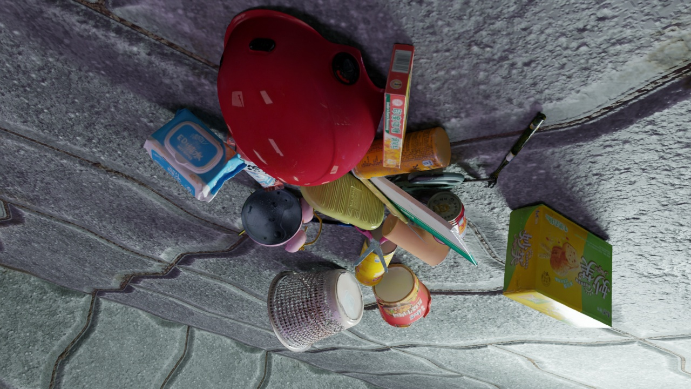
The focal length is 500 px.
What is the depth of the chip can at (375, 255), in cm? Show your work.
Opposite edges: (375, 229), (375, 284)
Actual size across the line of sight ≈ 12.5 cm
Size in the image = 284 - 229 = 55 px
Depth = focal length * actual size / size in the image = 500 * 12.5 / 55 = 113.6 cm
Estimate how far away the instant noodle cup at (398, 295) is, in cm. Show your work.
Opposite edges: (387, 267), (427, 314)
Actual size across the line of sight ≈ 15.3 cm
Size in the image = sqrt((427 - 387)^2 + (314 - 267)^2) = 62 px
Depth = focal length * actual size / size in the image = 500 * 15.3 / 62 = 123.4 cm
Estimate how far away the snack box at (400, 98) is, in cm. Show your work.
Opposite edges: (402, 43), (389, 167)
Actual size across the line of sight ≈ 15.9 cm
Size in the image = sqrt((402 - 389)^2 + (167 - 43)^2) = 125 px
Depth = focal length * actual size / size in the image = 500 * 15.9 / 125 = 63.6 cm
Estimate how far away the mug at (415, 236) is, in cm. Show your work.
Opposite edges: (384, 221), (445, 258)
Actual size across the line of sight ≈ 13.9 cm
Size in the image = sqrt((445 - 384)^2 + (258 - 221)^2) = 71 px
Depth = focal length * actual size / size in the image = 500 * 13.9 / 71 = 97.9 cm
